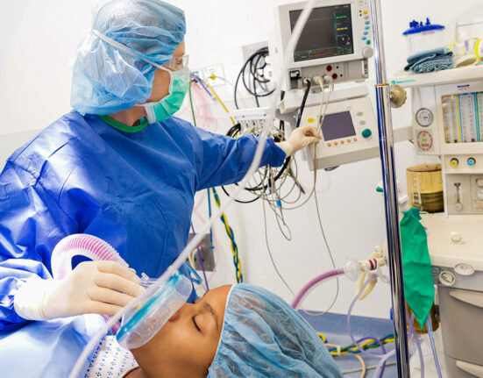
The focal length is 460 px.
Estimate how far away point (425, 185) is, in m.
1.97
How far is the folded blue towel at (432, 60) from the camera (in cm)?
170.9
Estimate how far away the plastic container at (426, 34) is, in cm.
198.4
